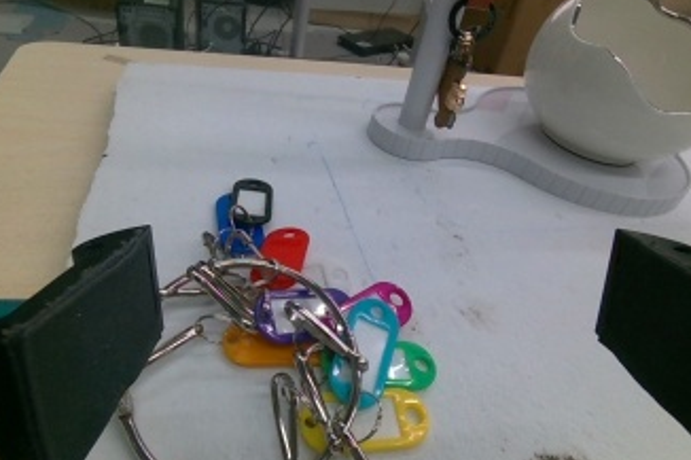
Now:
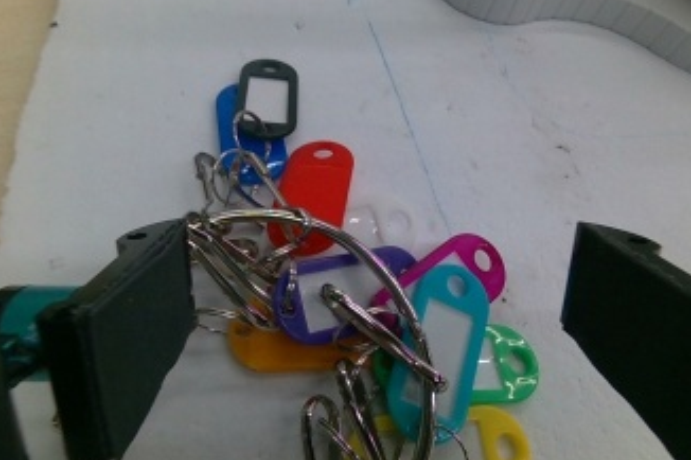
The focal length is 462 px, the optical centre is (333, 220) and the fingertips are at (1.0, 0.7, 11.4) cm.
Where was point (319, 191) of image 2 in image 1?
[285, 255]
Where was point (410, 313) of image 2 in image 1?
[344, 322]
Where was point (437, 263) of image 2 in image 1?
[364, 298]
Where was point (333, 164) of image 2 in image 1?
[296, 240]
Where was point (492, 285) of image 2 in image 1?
[403, 314]
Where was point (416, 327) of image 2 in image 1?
[349, 333]
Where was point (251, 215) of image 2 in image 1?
[240, 263]
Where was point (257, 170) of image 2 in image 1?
[245, 242]
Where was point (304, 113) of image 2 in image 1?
[276, 212]
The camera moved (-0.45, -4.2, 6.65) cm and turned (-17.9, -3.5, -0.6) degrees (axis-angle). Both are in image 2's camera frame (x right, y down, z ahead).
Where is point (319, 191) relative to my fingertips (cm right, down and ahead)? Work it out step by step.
In image 1: (285, 255)
Lens distortion: small
Corrected for the turn = (285, 255) rotated by (17.9, 3.5, 0.6) degrees = (313, 108)
Shift in y = 108 - 191 = -83 px
Pixels from centre = 108 - 220 = -112 px
Depth = (focal length × move down - pixels from centre × move ahead) / shift = (462 × (-4.2) - (-112) × 6.65) / (-83) = (-1940.4 - (-744.8)) / (-83) = -1195.6 / (-83) = 14.4 cm
Right of the camera = (x - centre x) × depth / focal length = (319 - 333) × 14.4 / 462 = -0.4 cm
Down from the camera = (y - centre y) × depth / focal length = (191 - 220) × 14.4 / 462 = -0.9 cm
Offset = (right, down, depth) - fingertips = (-0.4, -0.9, 14.4) - (1.0, 0.7, 11.4) = (-1.4, -1.6, 3.0) cm
Would the fingertips close on that exact spot? no
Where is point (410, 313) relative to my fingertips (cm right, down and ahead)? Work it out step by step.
In image 1: (344, 322)
Lens distortion: small
Corrected for the turn = (344, 322) rotated by (17.9, 3.5, 0.6) degrees = (372, 176)
Shift in y = 176 - 313 = -137 px
Pixels from centre = 176 - 220 = -44 px
Depth = (focal length × move down - pixels from centre × move ahead) / shift = (462 × (-4.2) - (-44) × 6.65) / (-137) = (-1940.4 - (-292.6)) / (-137) = -1647.8 / (-137) = 12.0 cm
Right of the camera = (x - centre x) × depth / focal length = (410 - 333) × 12.0 / 462 = 2.0 cm
Down from the camera = (y - centre y) × depth / focal length = (313 - 220) × 12.0 / 462 = 2.4 cm
Offset = (right, down, depth) - fingertips = (2.0, 2.4, 12.0) - (1.0, 0.7, 11.4) = (1.0, 1.7, 0.6) cm
Would the fingertips close on that exact spot? maybe
